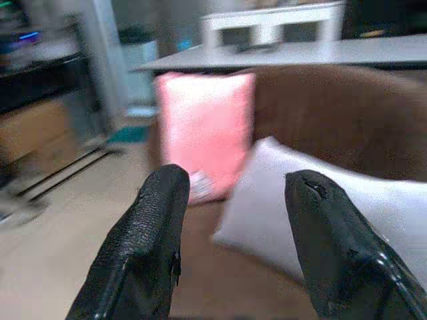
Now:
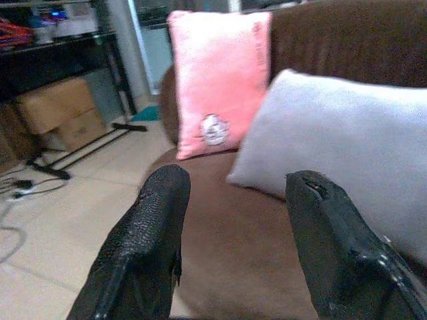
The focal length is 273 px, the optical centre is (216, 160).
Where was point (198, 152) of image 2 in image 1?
hidden
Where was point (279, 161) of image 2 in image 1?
[261, 229]
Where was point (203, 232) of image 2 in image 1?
[195, 291]
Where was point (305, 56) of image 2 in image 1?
[280, 113]
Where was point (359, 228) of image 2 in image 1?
on the gripper
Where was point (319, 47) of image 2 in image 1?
[292, 107]
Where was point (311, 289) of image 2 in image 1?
on the gripper
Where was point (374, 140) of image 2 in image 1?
hidden
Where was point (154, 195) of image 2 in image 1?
on the gripper
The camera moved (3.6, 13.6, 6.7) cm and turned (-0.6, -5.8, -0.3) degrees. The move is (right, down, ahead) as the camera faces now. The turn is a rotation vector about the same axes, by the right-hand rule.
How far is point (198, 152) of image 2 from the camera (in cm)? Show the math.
Same point in image 1: hidden, so can't triangulate
Depth ~ 73.0 cm
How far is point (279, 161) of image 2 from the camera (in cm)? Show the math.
Same point in image 1: (261, 229)
Lens distortion: small
Corrected for the turn = (261, 229) rotated by (0.6, 5.8, 0.3) degrees = (289, 228)
Parallax in y = 228 - 161 = 67 px
Pixels from centre = 228 - 160 = 68 px
Depth = (focal length * move down - pixels from centre * move ahead) / parallax = (273 * 13.6 - 68 * 6.7) / 67 = (3712.8 - 455.6) / 67 = 3257.2 / 67 = 48.6 cm
